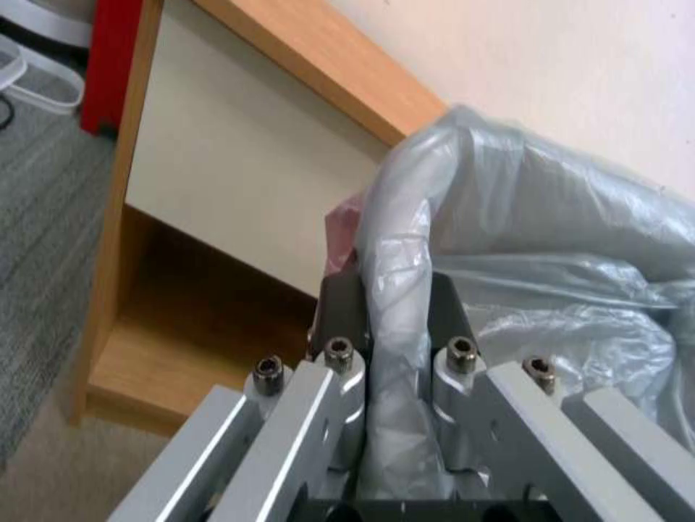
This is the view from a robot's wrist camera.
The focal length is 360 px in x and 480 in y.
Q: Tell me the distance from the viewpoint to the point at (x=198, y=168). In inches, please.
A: The depth is 11.9 in.
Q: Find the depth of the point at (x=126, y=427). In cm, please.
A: Somewhere near 46.2 cm.
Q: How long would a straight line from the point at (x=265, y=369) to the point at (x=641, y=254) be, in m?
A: Roughly 0.149 m.
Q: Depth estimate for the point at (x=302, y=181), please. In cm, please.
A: Close to 31.5 cm.
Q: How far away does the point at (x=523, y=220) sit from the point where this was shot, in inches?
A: The camera is 5.1 in from the point at (x=523, y=220).
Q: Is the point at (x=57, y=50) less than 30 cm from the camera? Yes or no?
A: no
